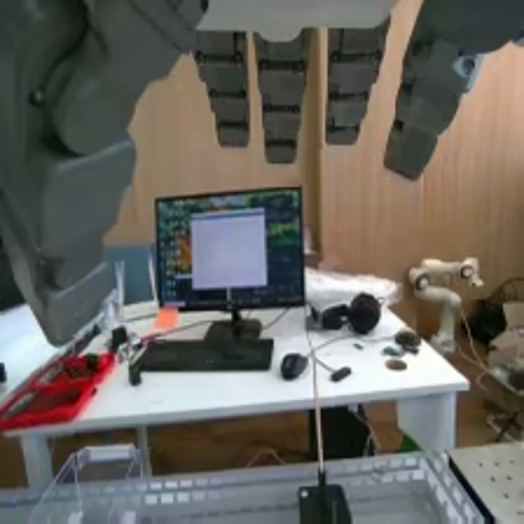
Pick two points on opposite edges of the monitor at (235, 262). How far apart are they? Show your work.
Physical size ≈ 54.6 cm
Edge pixels: (157, 262), (302, 262)
Apparent size = 302 − 157 = 145 px
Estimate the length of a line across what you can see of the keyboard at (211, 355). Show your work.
Physical size ≈ 43.4 cm
Edge pixels: (141, 355), (270, 355)
Apparent size = 270 − 141 = 129 px
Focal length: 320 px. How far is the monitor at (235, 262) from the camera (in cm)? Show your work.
Distance = focal length × physical size / apparent size = 320 × 54.6 / 145 = 120.5 cm
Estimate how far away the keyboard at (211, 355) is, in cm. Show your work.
Distance = focal length × physical size / apparent size = 320 × 43.4 / 129 = 107.7 cm
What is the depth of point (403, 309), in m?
2.78
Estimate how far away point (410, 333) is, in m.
1.07
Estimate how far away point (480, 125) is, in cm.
270.6
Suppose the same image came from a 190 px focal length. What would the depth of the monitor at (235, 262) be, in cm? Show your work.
Distance = focal length × physical size / apparent size = 190 × 54.6 / 145 = 71.5 cm
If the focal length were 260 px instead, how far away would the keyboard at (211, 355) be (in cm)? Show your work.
Distance = focal length × physical size / apparent size = 260 × 43.4 / 129 = 87.5 cm
